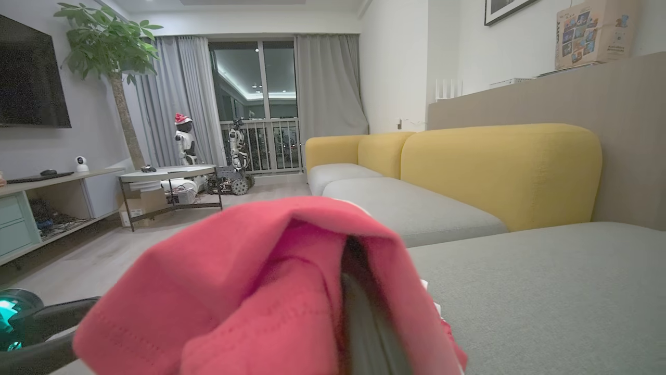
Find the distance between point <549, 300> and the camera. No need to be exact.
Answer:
46 cm
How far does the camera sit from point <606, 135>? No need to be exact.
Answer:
85 cm
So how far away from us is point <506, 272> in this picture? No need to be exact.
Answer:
56 cm
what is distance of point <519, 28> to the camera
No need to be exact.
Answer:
155 cm
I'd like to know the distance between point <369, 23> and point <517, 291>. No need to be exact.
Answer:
376 cm
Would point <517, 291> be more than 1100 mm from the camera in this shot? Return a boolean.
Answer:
false
